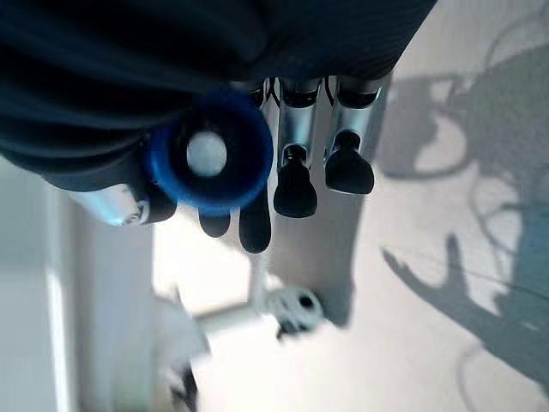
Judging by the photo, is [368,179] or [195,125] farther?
[368,179]

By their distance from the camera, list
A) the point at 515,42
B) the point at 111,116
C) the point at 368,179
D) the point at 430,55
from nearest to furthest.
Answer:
the point at 111,116, the point at 368,179, the point at 515,42, the point at 430,55

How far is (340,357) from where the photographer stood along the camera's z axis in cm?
59.6

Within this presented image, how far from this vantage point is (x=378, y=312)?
1.726 feet

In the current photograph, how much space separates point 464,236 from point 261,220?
1.439 ft

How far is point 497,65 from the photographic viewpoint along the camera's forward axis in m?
0.37

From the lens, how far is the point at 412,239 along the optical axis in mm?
475

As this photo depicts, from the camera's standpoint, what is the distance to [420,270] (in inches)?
18.47

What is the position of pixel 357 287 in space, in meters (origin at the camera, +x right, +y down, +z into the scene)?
(0.193, 0.137, 0.548)

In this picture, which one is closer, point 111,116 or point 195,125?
point 111,116

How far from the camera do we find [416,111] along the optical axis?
44.3cm

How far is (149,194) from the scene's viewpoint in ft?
0.27

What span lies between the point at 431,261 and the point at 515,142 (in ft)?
0.68

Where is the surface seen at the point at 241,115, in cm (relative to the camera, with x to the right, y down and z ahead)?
(-0.6, -3.1, 8.1)

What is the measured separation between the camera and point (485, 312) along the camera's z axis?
410mm

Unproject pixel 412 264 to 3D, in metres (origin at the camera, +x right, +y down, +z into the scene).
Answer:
(0.264, 0.080, 0.477)

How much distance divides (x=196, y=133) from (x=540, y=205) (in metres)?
0.48

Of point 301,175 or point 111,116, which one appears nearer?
point 111,116

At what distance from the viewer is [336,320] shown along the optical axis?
1.931ft

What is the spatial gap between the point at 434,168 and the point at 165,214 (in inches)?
18.70

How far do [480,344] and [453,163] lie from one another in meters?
0.28

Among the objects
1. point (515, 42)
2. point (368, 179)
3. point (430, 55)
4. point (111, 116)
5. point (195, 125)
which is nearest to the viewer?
point (111, 116)
